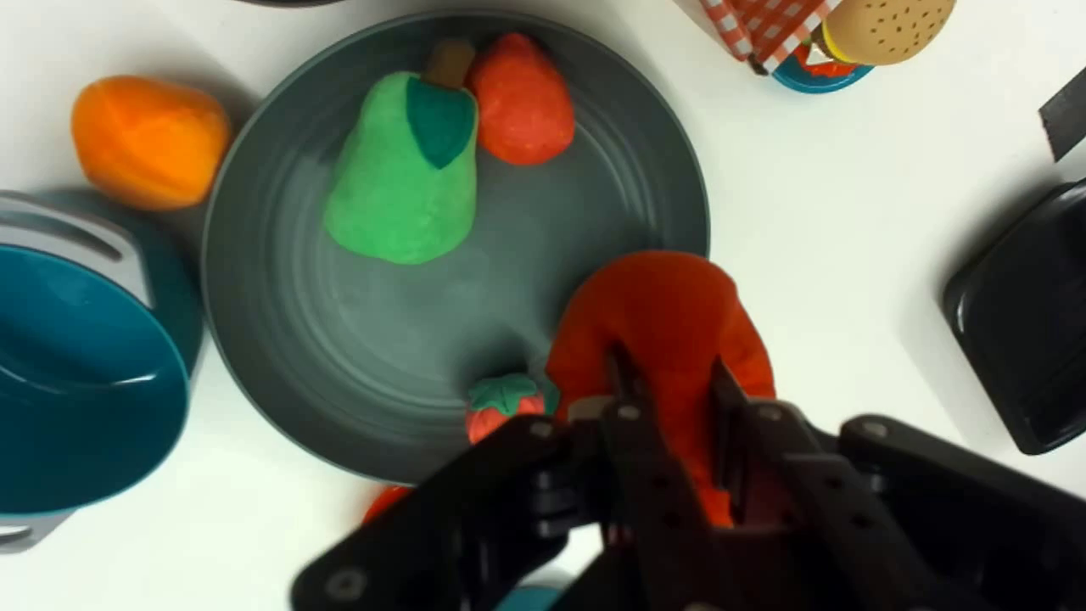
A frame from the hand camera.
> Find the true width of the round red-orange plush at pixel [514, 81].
Approx. 40 mm
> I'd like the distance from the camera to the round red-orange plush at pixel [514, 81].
Approx. 261 mm
